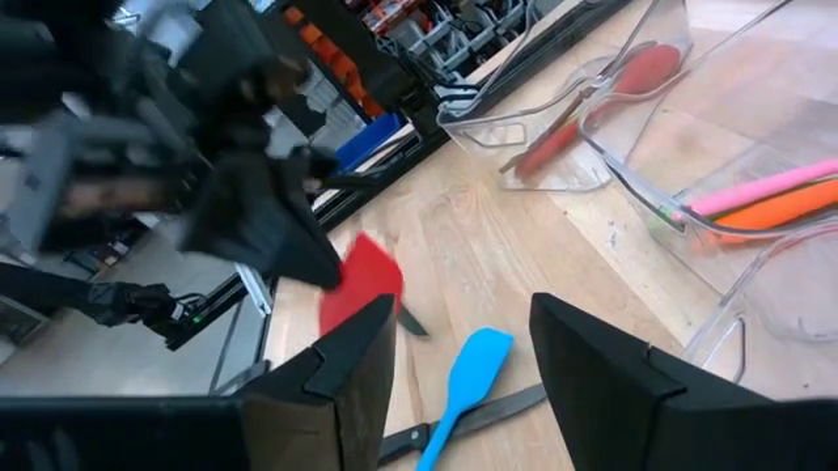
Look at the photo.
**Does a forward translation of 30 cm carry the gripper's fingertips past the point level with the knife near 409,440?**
yep

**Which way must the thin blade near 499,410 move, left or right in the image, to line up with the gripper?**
left

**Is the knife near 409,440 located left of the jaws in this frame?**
yep

